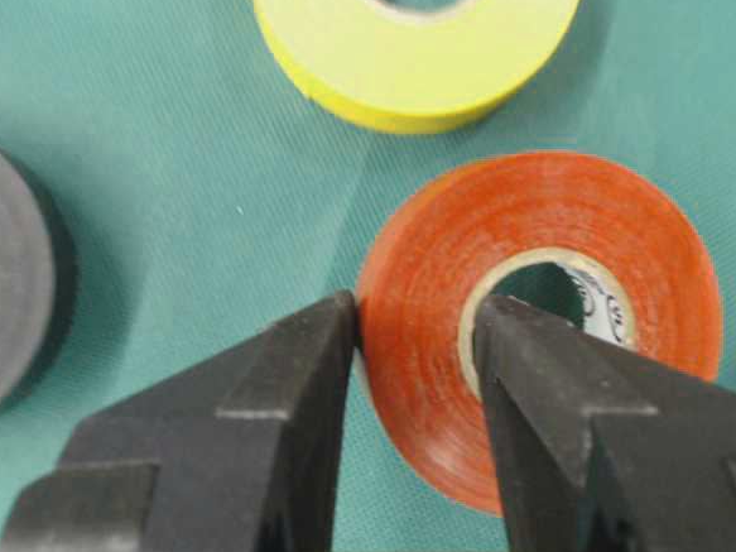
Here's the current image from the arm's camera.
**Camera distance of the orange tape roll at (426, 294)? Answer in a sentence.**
The depth is 6.0 inches.

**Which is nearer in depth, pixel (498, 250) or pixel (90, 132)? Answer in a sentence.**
Pixel (498, 250) is closest.

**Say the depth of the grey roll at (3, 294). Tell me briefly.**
Around 6.7 inches.

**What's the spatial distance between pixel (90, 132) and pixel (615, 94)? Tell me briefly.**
Close to 5.0 inches.

